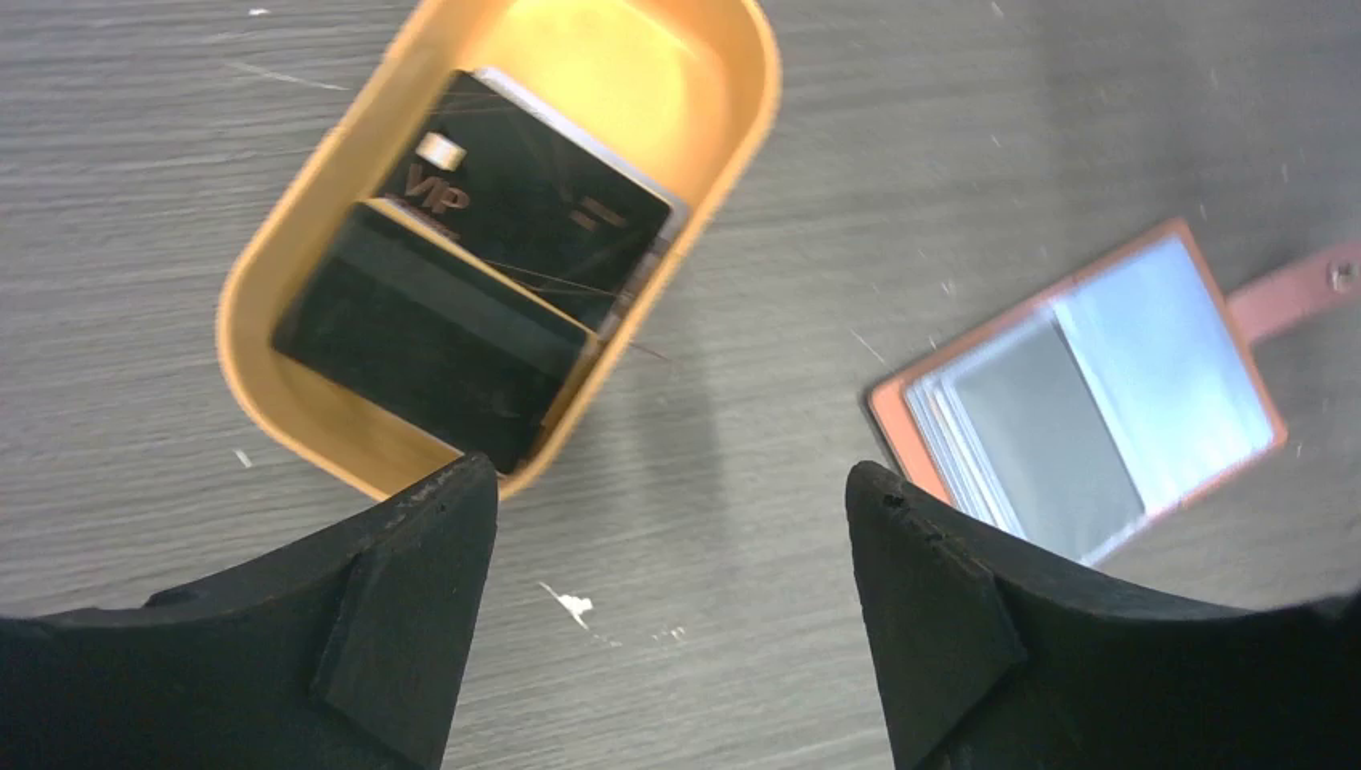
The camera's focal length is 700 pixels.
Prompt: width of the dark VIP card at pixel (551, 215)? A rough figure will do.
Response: About 51 millimetres.

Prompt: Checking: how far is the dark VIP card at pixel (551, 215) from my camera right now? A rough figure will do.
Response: About 232 millimetres.

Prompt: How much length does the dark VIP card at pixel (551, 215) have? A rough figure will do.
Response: About 83 millimetres.

